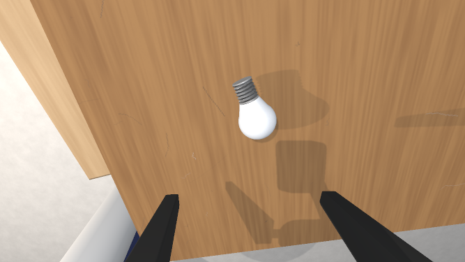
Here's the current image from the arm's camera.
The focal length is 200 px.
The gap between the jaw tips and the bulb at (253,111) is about 6.1 cm.
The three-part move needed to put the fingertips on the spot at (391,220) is 16.3 cm right, 8.9 cm down and 7.8 cm forward.
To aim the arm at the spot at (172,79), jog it 4.5 cm left and 4.6 cm up.
